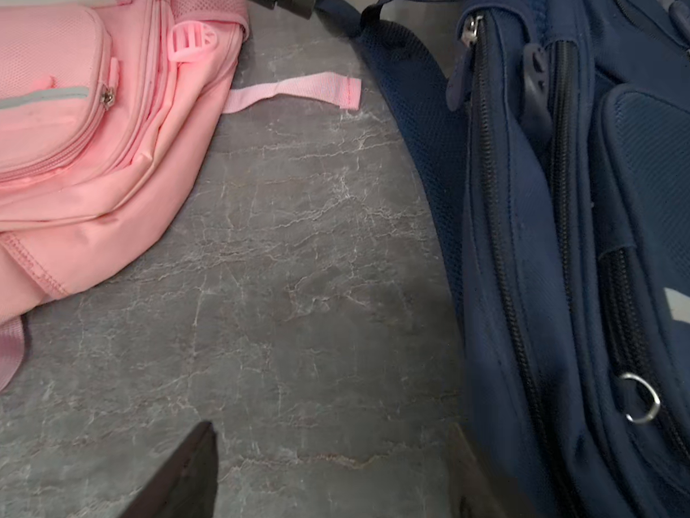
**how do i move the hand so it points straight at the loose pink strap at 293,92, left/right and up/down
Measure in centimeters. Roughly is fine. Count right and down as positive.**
-3, -4

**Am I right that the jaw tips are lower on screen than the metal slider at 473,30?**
yes

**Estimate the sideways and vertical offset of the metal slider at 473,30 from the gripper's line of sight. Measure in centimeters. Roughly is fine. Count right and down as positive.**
6, -9

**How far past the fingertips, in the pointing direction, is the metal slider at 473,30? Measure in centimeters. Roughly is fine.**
12

